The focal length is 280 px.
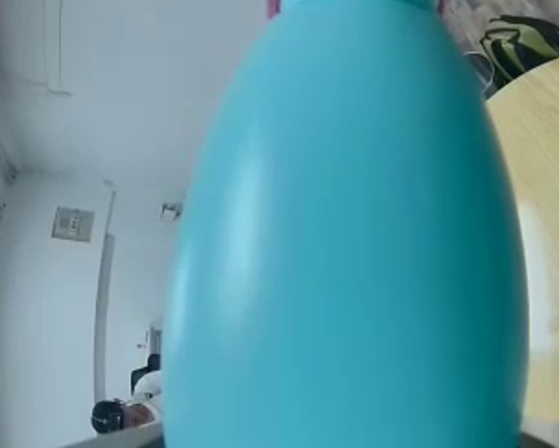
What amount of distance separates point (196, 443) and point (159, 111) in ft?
11.496

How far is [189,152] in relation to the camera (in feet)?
12.309

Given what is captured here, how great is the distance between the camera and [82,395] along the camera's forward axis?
3.286 meters

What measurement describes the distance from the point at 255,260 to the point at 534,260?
1.353ft

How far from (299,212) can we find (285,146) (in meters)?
0.030

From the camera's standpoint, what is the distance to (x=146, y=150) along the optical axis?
370.0cm

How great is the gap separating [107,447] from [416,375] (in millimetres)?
170

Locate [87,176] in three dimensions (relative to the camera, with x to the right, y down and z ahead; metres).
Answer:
(-3.083, -0.834, 4.209)

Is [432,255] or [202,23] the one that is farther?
[202,23]

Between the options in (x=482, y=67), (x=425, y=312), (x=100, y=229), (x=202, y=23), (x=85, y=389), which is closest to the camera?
(x=425, y=312)

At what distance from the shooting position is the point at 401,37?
0.121 meters

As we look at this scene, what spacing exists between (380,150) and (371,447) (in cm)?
12.9

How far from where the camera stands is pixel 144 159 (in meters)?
3.872

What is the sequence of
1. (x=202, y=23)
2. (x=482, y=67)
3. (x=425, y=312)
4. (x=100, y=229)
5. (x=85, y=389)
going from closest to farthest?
(x=425, y=312)
(x=482, y=67)
(x=202, y=23)
(x=85, y=389)
(x=100, y=229)

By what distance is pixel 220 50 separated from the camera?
2.376m

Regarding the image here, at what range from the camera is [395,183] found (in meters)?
0.109

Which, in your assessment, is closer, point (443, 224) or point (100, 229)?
point (443, 224)

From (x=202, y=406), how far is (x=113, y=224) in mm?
5149

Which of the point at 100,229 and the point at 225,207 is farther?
the point at 100,229

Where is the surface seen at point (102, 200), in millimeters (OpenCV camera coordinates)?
(-2961, -462, 4451)

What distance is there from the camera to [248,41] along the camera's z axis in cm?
228.5

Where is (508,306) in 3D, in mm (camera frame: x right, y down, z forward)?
(101, 34, 94)

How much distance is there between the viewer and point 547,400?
220mm
